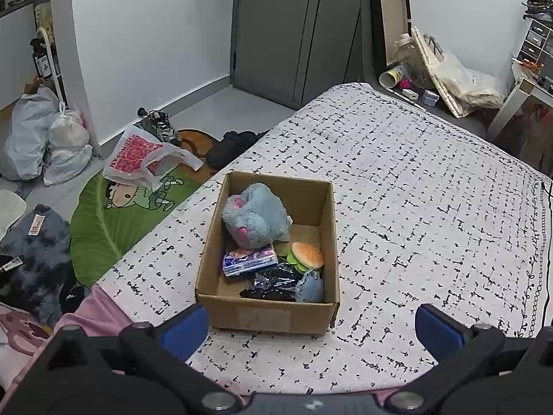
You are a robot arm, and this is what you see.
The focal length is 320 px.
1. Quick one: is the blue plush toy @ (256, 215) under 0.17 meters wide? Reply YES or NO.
YES
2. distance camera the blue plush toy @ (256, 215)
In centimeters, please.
38.3 centimeters
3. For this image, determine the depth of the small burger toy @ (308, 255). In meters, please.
0.411 meters
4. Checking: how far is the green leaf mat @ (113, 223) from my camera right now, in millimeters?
960 millimeters
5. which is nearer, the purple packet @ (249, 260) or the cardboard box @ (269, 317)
The cardboard box
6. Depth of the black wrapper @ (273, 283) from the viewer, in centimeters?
39.5 centimeters
